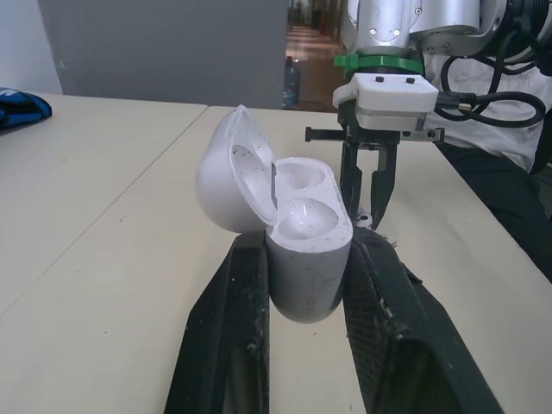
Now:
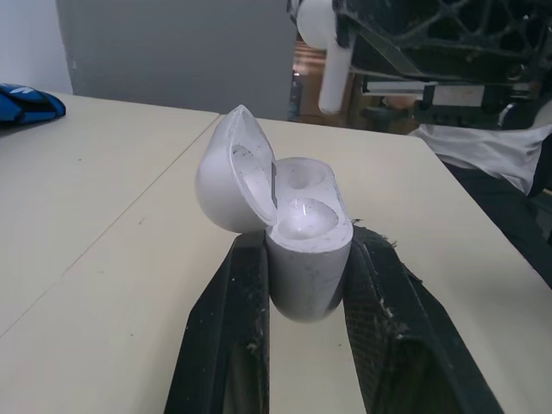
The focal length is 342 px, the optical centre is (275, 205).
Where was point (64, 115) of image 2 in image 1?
[50, 115]
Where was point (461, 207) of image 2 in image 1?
[453, 188]
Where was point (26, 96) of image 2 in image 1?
[9, 98]
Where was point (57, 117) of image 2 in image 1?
[43, 118]
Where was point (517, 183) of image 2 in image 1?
[518, 160]
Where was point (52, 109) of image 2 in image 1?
[37, 110]
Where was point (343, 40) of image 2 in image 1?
moved
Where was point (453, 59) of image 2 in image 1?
moved
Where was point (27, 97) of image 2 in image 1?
[10, 99]
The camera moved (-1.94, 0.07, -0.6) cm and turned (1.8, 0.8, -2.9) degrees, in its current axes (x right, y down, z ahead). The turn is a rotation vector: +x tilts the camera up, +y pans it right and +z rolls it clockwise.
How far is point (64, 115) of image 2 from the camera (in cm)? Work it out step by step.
Match in image 1: (50, 115)
Lens distortion: small
Corrected for the turn = (50, 115) rotated by (-1.8, -0.8, 2.9) degrees = (50, 114)
Disparity in x = 50 - 64 = -14 px
Pixels from centre = 50 - 275 = -225 px
Depth = (focal length * move right - pixels from centre * move ahead) / disparity = (342 * (-1.94) - (-225) * (-0.6)) / (-14) = (-663.48 - 135) / (-14) = -798.48 / (-14) = 57.0 cm
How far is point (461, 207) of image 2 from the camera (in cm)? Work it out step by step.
Match in image 1: (453, 188)
Lens distortion: small
Corrected for the turn = (453, 188) rotated by (-1.8, -0.8, 2.9) degrees = (447, 208)
Disparity in x = 447 - 461 = -14 px
Pixels from centre = 447 - 275 = 172 px
Depth = (focal length * move right - pixels from centre * move ahead) / disparity = (342 * (-1.94) - 172 * (-0.6)) / (-14) = (-663.48 - (-103.2)) / (-14) = -560.28 / (-14) = 40.0 cm
